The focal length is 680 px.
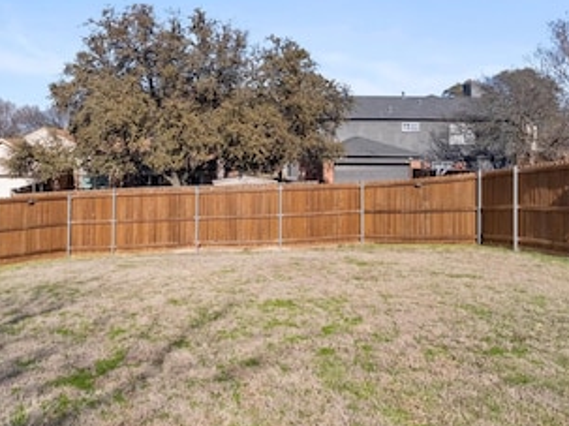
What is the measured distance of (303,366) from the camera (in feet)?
17.7

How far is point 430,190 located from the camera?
56.0 feet

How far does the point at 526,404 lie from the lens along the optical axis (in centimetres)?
464

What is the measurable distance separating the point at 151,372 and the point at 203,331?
1.21 meters

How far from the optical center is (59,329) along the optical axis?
6.72 m

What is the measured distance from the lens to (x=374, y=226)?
18.4 meters

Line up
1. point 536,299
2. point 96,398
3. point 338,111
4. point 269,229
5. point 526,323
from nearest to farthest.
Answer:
1. point 96,398
2. point 526,323
3. point 536,299
4. point 269,229
5. point 338,111

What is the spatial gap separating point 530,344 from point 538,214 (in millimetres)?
8363

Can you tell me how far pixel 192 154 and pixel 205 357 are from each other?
19.8 m

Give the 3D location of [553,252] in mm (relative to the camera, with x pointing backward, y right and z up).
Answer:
(-13158, 4901, -695)

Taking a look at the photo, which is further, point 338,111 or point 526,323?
point 338,111

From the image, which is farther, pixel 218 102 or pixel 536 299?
pixel 218 102

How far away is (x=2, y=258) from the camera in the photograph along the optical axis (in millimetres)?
15858

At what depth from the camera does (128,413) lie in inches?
179

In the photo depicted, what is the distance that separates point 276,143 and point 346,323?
19703mm

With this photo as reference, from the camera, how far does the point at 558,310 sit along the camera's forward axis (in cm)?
729

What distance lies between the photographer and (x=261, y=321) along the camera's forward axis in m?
6.82

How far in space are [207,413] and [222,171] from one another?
937 inches

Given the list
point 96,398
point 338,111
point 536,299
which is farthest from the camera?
point 338,111

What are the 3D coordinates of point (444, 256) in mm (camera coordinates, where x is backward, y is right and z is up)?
(-12959, 2899, -770)

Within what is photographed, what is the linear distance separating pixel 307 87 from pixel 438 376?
2334cm

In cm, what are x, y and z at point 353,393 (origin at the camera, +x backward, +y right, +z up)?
(-487, 46, -123)

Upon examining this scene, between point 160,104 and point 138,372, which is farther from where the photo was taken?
point 160,104
